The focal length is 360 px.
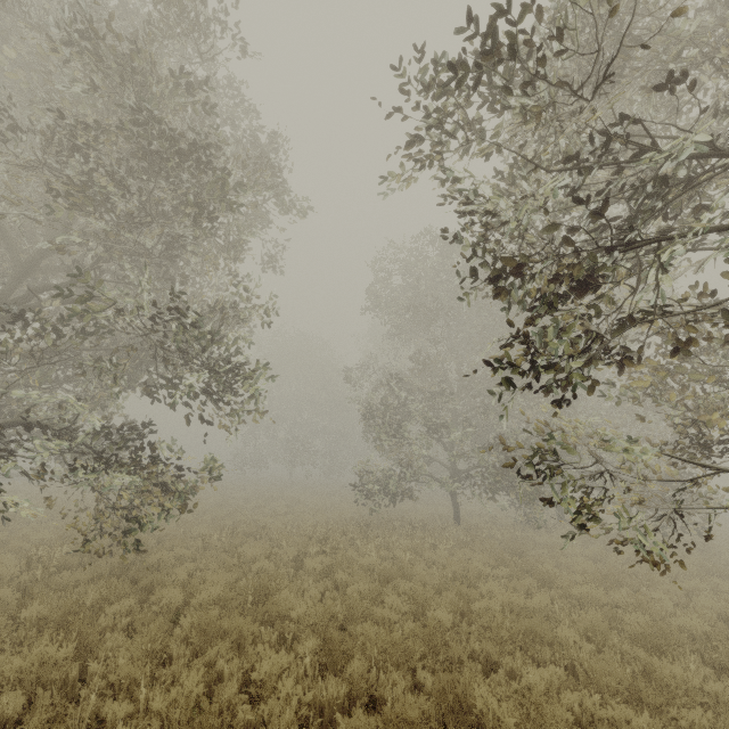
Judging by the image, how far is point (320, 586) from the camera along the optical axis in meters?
8.49

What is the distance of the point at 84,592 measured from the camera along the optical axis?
24.3ft

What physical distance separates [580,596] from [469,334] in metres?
12.9

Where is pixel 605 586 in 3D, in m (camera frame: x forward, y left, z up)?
(9.78, -6.46, -5.95)

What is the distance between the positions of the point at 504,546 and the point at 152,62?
54.4 feet

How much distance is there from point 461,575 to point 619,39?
11186mm

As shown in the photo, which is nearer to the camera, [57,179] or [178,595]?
[57,179]

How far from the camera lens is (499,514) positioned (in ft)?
72.0

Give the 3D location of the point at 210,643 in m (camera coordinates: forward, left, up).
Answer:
(5.70, 2.41, -4.35)

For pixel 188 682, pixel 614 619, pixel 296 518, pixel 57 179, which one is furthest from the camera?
pixel 296 518

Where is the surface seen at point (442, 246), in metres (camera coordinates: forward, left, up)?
(17.47, -3.74, 5.65)

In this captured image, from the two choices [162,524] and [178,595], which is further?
[162,524]

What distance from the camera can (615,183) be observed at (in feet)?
11.3

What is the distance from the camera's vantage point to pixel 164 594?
700 centimetres

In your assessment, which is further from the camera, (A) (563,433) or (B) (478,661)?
(B) (478,661)

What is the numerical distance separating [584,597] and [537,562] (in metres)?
2.92

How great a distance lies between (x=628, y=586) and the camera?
391 inches

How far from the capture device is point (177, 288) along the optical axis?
211 inches

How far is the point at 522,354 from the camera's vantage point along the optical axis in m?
3.55

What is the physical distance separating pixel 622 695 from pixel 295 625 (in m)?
4.93

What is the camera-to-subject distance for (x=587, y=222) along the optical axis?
379 centimetres

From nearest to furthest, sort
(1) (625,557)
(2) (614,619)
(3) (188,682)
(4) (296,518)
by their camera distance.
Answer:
(3) (188,682)
(2) (614,619)
(1) (625,557)
(4) (296,518)
